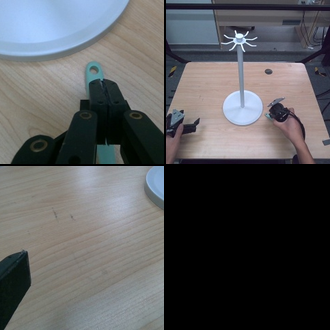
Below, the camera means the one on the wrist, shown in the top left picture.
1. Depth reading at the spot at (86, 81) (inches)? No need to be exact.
Roughly 5 in
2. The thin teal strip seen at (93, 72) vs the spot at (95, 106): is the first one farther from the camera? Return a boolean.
True
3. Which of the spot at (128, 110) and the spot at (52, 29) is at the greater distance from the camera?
The spot at (52, 29)
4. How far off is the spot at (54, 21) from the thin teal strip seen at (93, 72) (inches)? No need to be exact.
Roughly 2 in
